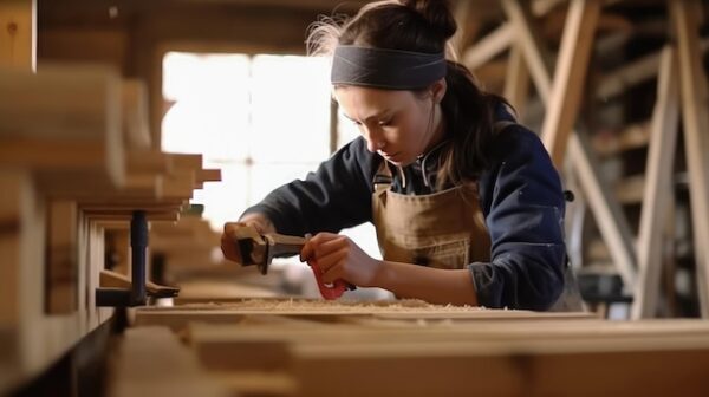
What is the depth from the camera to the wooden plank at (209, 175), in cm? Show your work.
Edge pixels: (197, 175), (221, 175)
Physical size parallel to the image plane ≈ 4.9 cm
Size in the image = 221 − 197 = 24 px
Focal length ≈ 940 px
Depth = focal length × physical size ÷ size in the image = 940 × 4.9 ÷ 24 = 191.9 cm
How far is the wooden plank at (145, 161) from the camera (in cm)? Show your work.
Edge pixels: (125, 160), (169, 162)
Physical size parallel to the image plane ≈ 4.7 cm
Size in the image = √((169 − 125)² + (162 − 160)²) = 44 px
Depth = focal length × physical size ÷ size in the image = 940 × 4.7 ÷ 44 = 100.4 cm
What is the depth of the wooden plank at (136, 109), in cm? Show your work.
Edge pixels: (133, 79), (138, 147)
Physical size parallel to the image plane ≈ 6.6 cm
Size in the image = √((138 − 133)² + (147 − 79)²) = 68 px
Depth = focal length × physical size ÷ size in the image = 940 × 6.6 ÷ 68 = 91.2 cm
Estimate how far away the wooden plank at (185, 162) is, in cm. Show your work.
Edge pixels: (170, 161), (202, 162)
Physical size parallel to the image plane ≈ 5.1 cm
Size in the image = √((202 − 170)² + (162 − 161)²) = 32 px
Depth = focal length × physical size ÷ size in the image = 940 × 5.1 ÷ 32 = 149.8 cm
